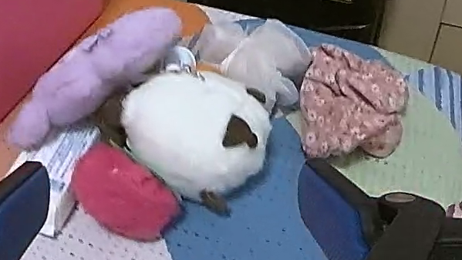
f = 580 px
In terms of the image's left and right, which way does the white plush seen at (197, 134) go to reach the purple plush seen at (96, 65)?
Left
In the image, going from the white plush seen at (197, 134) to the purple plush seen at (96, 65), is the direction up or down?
Up
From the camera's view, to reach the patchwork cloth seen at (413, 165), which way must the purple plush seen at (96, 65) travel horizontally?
Right
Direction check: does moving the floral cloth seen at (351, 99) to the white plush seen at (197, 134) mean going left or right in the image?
Left
